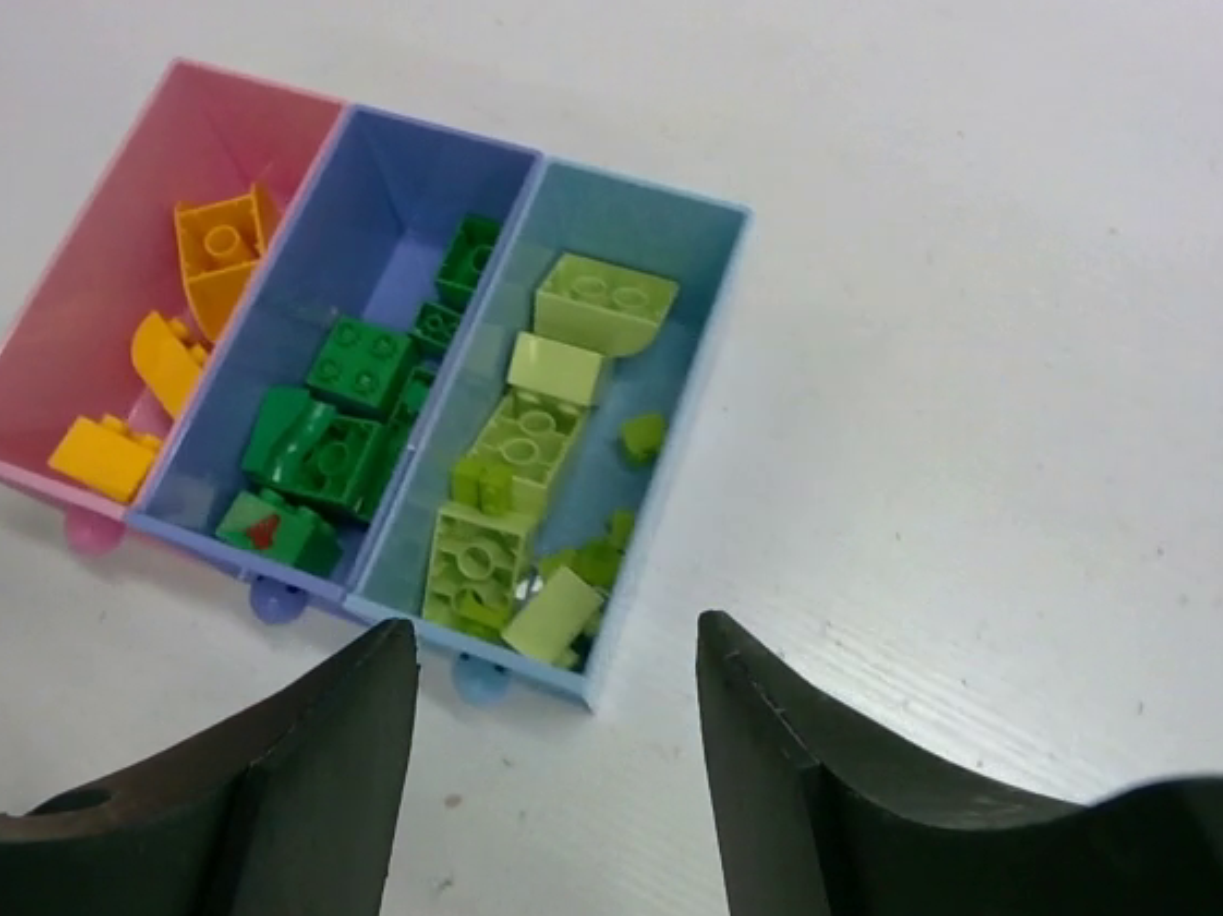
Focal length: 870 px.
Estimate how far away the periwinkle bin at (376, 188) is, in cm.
30.1
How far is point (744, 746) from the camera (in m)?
0.102
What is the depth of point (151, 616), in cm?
32.6
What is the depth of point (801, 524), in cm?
32.3
